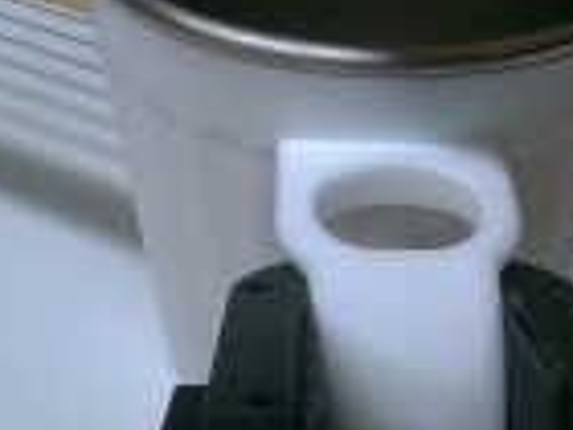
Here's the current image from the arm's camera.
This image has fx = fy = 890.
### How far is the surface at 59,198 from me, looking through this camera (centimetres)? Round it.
About 24 cm.

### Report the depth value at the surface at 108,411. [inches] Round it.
7 in.

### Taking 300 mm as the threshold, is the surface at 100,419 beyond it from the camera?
no

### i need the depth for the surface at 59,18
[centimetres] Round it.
Approximately 30 cm.

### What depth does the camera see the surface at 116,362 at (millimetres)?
Somewhere near 197 mm.

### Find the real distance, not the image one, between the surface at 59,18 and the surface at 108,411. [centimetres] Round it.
16 cm or so.

